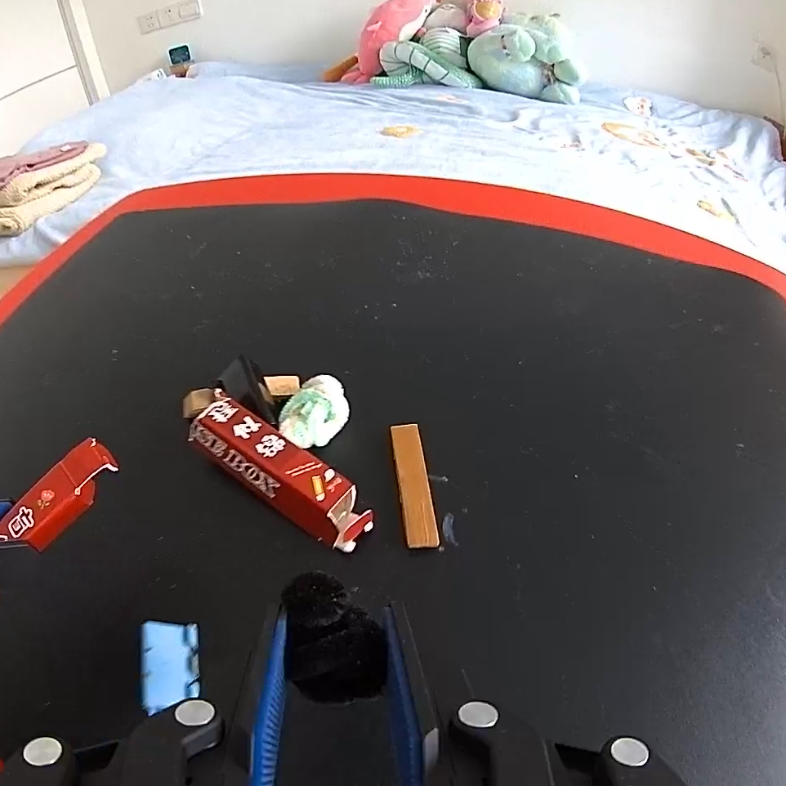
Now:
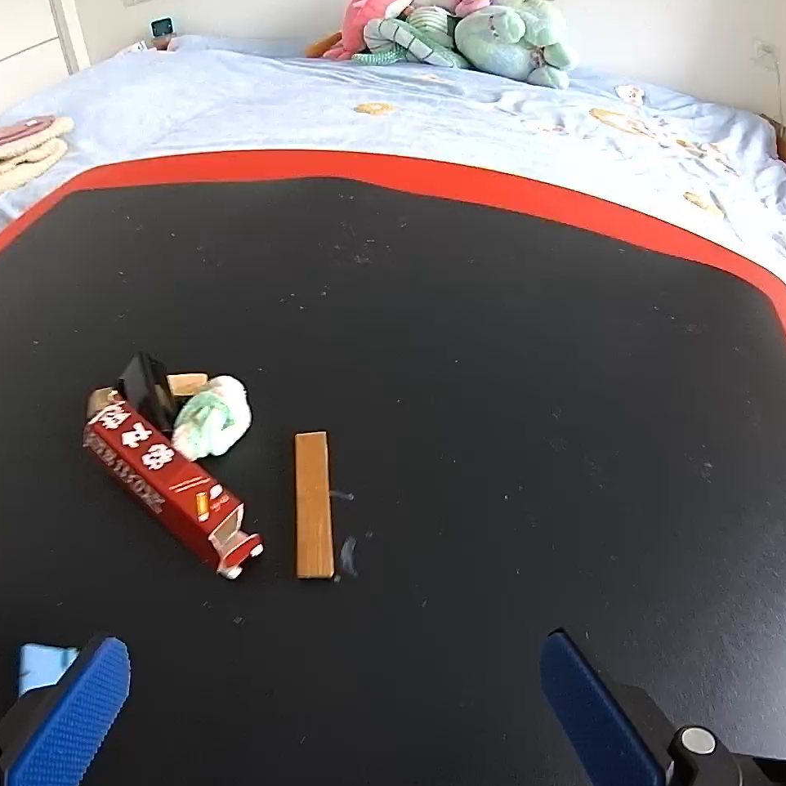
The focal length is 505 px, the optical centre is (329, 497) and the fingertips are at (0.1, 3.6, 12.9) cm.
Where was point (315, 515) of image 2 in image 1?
[417, 495]
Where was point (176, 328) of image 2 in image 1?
[258, 337]
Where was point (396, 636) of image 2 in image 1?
[497, 595]
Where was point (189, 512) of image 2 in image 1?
[306, 493]
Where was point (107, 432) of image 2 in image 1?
[217, 425]
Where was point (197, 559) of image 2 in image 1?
[310, 536]
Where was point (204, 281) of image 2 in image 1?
[278, 295]
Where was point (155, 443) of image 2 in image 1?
[267, 433]
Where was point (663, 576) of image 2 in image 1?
[713, 541]
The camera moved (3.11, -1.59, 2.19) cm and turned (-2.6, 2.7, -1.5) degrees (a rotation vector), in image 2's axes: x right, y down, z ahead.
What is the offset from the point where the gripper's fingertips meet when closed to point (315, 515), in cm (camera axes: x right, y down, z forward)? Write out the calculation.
In image 1: (417, 495)
Lens distortion: small
With the camera's turn undone = (417, 495) rotated by (2.6, -2.7, 1.5) degrees = (393, 474)
Parallax in x = 393 − 315 = 78 px
Pixels from centre = 393 − 329 = 64 px
Depth = (focal length × move right − pixels from centre × move ahead) / parallax = (505 × 3.11 − 64 × 2.19) / 78 = (1570.55 − 140.16) / 78 = 1430.39 / 78 = 18.3 cm
Right of the camera = (x − centre x) × depth / focal length = (315 − 329) × 18.3 / 505 = -0.5 cm
Down from the camera = (y − centre y) × depth / focal length = (515 − 497) × 18.3 / 505 = 0.7 cm
From the fingertips = (right, down, depth) − fingertips = (-0.5, 0.7, 18.3) − (0.1, 3.6, 12.9) = (-0.6, -2.9, 5.4) cm
Would the fingertips close on that exact spot? no
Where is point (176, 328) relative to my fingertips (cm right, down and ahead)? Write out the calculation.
In image 1: (258, 337)
Lens distortion: too large to triangulate
Depth ≈ 24.9 cm
Right of the camera ≈ -8.1 cm
Down from the camera ≈ -9.0 cm
From the fingertips = (right, down, depth) − fingertips = (-8.1, -9.0, 24.9) − (0.1, 3.6, 12.9) = (-8.2, -12.6, 12.0) cm
Would the fingertips close on that exact spot? no
